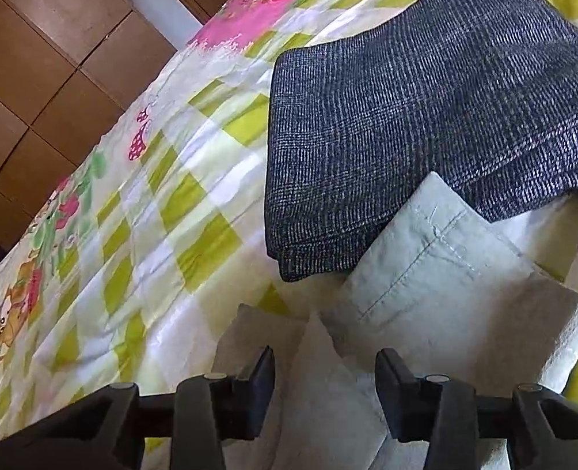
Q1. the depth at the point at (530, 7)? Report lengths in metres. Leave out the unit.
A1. 0.221

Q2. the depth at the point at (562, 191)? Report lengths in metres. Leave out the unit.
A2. 0.165

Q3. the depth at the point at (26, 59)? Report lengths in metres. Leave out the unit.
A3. 1.853

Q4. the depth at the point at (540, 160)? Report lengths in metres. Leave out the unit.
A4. 0.163

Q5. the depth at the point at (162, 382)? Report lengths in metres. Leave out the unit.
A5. 0.296

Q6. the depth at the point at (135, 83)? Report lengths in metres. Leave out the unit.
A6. 2.187

